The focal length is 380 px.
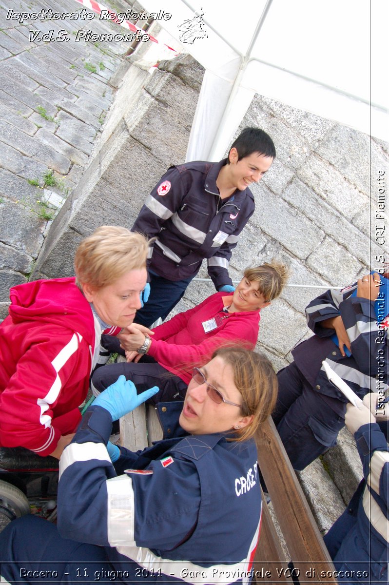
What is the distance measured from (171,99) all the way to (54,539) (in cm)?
279

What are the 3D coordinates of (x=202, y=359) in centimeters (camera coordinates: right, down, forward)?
(4, 37, 211)

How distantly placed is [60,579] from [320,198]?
3363mm

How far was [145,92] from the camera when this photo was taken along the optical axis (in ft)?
9.86

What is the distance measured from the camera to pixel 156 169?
118 inches

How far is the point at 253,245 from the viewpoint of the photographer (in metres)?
3.62

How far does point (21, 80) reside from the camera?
5965mm

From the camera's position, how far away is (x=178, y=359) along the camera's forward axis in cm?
216

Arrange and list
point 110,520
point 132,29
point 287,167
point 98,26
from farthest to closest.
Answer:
1. point 98,26
2. point 132,29
3. point 287,167
4. point 110,520

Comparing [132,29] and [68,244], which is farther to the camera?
[132,29]

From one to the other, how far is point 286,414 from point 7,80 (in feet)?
20.1

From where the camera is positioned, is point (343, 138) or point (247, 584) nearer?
point (247, 584)

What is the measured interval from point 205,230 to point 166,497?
172 cm

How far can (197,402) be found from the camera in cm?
146

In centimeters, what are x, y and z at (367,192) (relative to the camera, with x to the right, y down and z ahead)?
(164, -94, 359)

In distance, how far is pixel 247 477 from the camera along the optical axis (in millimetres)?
1306

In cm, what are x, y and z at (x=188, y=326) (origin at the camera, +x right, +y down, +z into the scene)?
(-4, 23, 255)

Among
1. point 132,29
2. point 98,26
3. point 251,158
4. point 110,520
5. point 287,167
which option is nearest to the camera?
point 110,520

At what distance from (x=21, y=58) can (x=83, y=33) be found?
3.02 metres

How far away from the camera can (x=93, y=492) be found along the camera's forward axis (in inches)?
43.7

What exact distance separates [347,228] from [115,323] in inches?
111

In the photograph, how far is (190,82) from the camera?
2830 millimetres

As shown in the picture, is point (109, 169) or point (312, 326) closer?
point (312, 326)
